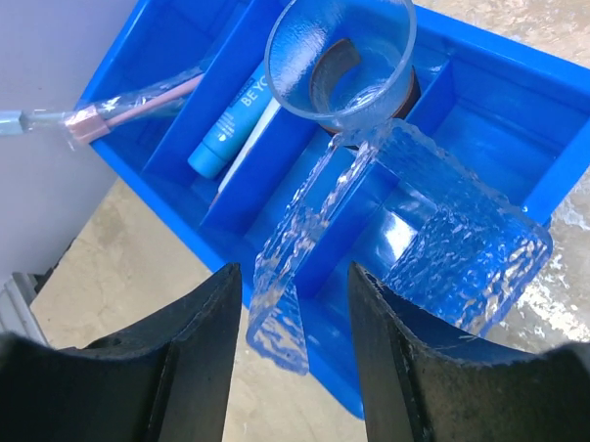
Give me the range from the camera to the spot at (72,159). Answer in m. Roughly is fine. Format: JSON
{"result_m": 0.42}

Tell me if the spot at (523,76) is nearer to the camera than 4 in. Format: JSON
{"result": false}

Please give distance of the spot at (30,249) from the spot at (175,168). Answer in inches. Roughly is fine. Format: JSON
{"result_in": 10}

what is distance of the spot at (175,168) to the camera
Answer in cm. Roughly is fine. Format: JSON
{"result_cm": 34}

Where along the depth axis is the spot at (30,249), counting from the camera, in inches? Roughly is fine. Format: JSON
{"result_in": 18}

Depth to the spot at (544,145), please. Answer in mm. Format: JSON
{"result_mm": 239}

